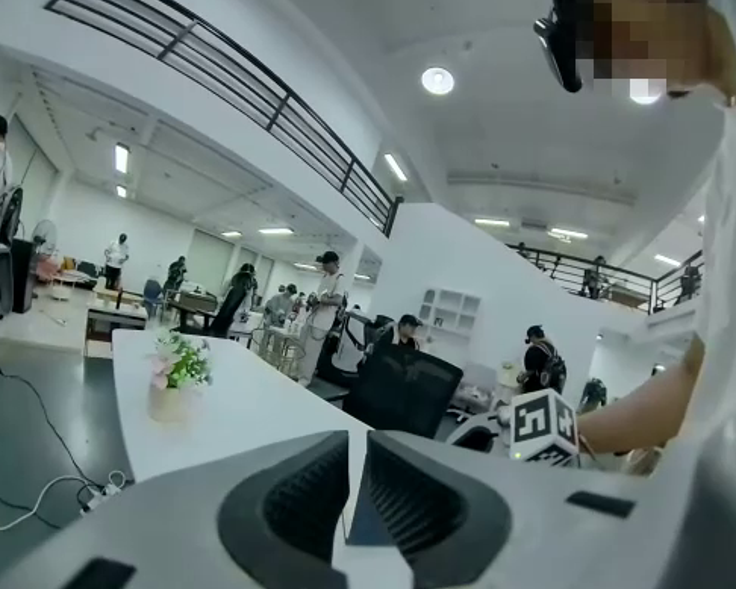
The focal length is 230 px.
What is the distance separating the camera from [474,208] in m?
7.36

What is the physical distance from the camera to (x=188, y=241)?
16.696ft

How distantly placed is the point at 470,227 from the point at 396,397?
3700 mm

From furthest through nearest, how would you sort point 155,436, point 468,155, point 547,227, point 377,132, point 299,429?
point 547,227 → point 468,155 → point 377,132 → point 299,429 → point 155,436

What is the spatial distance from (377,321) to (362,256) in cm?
250.8

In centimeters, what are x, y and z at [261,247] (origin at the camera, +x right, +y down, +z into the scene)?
(-277.0, -126.7, 556.5)

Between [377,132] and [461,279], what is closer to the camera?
[461,279]

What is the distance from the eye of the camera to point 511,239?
7.28 metres

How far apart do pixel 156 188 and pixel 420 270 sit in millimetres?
5656

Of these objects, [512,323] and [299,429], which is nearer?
[299,429]

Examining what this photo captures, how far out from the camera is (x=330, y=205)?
329.3 centimetres

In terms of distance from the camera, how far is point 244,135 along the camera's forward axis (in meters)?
2.05

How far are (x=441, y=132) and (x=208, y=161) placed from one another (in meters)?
5.11

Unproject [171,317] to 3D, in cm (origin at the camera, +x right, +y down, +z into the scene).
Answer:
(-437.5, 43.3, 406.6)

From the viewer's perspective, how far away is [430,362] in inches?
42.05

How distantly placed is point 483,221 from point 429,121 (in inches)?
155.69

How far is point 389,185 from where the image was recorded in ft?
21.18

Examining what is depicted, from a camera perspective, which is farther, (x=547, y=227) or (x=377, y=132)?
(x=547, y=227)

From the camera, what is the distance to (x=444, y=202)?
22.218 ft

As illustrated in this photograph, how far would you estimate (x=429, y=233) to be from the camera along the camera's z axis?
4.18m

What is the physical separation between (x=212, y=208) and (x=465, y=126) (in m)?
5.98

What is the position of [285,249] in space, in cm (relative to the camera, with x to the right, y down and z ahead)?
(-208.5, -118.3, 555.2)

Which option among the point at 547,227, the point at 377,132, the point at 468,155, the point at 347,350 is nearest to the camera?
the point at 347,350
